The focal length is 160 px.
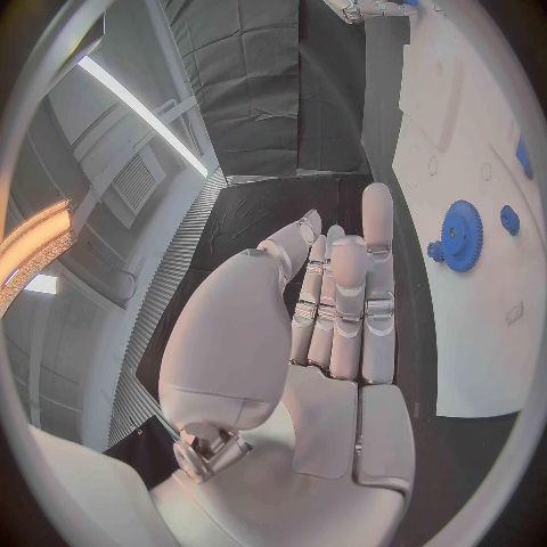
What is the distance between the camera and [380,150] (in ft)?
1.209

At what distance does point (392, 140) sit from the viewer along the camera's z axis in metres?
0.269

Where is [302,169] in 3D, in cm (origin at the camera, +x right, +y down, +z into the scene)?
(22.0, -71.2, 117.3)

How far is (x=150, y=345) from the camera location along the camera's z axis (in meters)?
0.860

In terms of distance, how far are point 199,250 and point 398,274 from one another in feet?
3.954

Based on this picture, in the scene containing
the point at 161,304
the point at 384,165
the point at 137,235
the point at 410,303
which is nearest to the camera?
the point at 410,303

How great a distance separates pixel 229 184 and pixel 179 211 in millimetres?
739

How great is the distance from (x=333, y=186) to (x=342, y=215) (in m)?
0.261

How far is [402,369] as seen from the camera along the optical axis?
0.697ft

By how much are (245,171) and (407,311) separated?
1.399 meters

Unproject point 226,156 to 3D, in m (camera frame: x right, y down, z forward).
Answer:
(-0.436, -0.829, 1.163)

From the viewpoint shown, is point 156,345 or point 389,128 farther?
point 156,345

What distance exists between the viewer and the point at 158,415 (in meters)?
0.632

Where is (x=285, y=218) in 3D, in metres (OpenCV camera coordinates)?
(0.061, -0.303, 0.998)

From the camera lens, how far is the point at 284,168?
3.841 ft

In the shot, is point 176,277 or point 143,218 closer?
point 176,277

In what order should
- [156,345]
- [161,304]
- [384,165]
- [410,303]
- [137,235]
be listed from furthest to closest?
[137,235], [161,304], [156,345], [384,165], [410,303]

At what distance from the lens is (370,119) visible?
1.326 ft

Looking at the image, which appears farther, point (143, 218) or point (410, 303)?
point (143, 218)

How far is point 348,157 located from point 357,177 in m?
0.144

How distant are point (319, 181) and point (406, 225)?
0.960 meters

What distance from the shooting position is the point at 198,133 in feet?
6.640

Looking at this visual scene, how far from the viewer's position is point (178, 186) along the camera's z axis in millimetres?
1776
